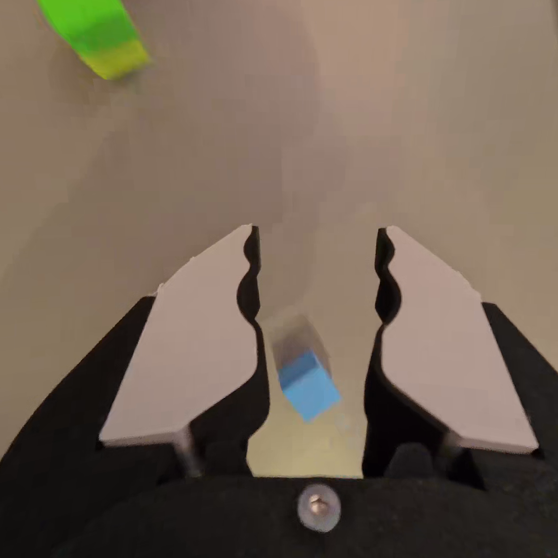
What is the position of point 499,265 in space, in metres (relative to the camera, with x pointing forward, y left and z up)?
(0.226, -0.148, 0.010)

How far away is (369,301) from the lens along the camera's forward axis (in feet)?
0.730

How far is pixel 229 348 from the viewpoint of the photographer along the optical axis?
80mm

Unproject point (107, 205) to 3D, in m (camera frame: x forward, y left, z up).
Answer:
(0.198, 0.088, 0.040)

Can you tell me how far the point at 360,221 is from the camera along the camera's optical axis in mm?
211

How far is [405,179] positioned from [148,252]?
15.4 centimetres

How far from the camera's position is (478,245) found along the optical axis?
8.71 inches

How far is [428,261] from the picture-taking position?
0.102 meters

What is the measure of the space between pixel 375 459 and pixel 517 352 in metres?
0.198

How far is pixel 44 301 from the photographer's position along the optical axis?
0.674 ft

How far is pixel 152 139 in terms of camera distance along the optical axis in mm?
193

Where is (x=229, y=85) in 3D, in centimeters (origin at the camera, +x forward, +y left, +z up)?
(19.0, 2.5, 10.4)

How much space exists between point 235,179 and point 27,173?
0.331 feet

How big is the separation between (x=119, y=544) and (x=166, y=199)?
17.3 cm

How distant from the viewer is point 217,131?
195 mm

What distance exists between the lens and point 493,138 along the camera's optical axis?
0.207m
